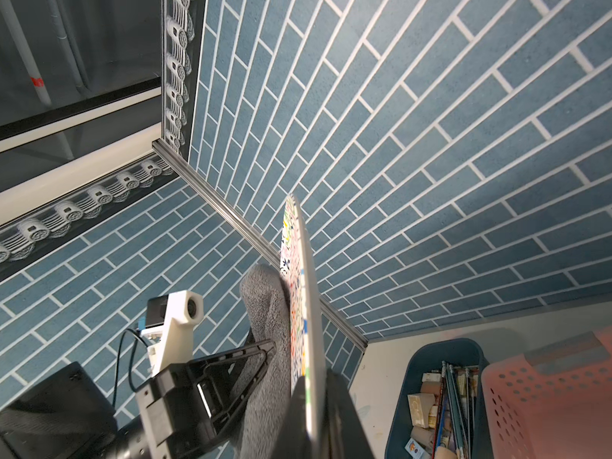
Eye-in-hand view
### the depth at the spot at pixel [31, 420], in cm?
Maybe 20.5 cm.

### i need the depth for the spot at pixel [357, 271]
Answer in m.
0.723 m.

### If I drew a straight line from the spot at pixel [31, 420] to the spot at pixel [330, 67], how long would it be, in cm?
I get 54.2 cm.

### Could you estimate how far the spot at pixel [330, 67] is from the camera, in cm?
It's roughly 45.6 cm from the lens.

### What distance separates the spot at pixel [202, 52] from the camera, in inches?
Roughly 22.8 in.

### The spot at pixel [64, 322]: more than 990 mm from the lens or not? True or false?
False

